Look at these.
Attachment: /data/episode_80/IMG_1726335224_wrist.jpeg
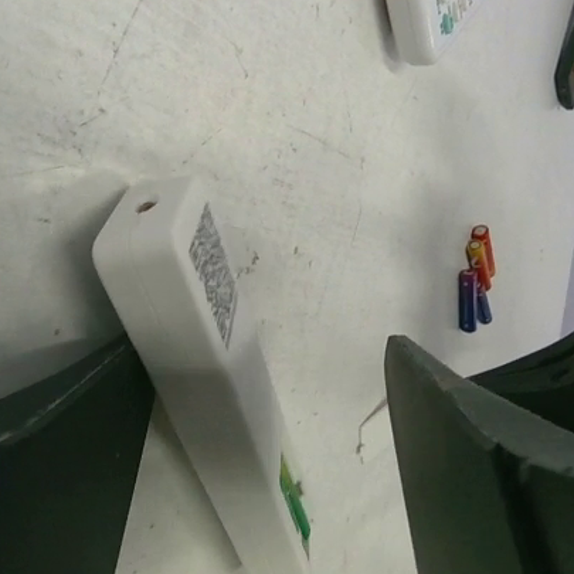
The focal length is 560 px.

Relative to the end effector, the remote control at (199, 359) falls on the left.
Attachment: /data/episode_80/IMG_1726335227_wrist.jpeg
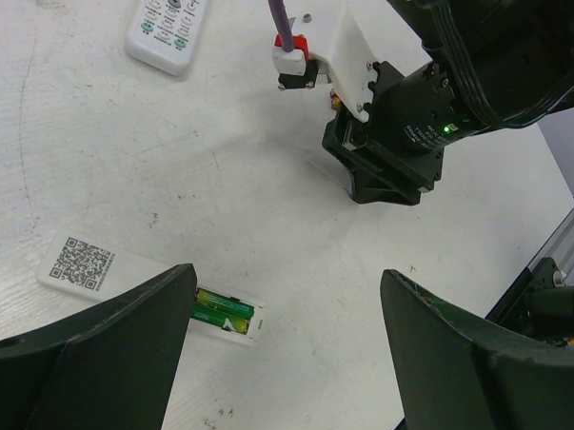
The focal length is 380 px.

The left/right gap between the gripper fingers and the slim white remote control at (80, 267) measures 13 cm to the left.
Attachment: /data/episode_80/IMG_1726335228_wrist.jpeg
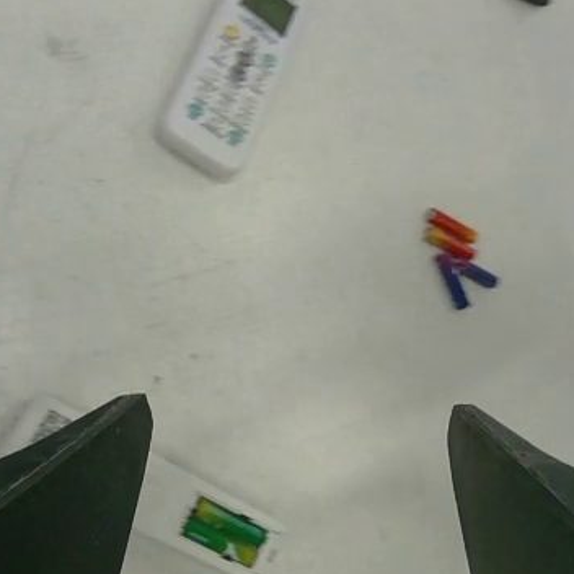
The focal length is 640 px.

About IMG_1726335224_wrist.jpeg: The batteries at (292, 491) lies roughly 6 cm from the fingertips.
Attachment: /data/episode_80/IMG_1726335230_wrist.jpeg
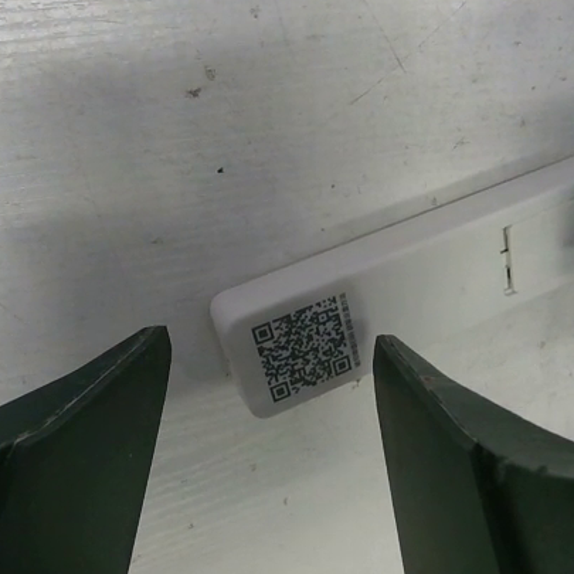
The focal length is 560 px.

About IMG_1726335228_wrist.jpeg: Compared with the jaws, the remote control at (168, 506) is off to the left.
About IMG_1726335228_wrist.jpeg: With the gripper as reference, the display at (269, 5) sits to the left.
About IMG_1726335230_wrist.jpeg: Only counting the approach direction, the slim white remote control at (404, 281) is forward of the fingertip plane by 2 cm.
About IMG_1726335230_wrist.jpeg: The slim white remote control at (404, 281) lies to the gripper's right.
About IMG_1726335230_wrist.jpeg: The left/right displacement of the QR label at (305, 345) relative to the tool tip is 1 cm to the right.
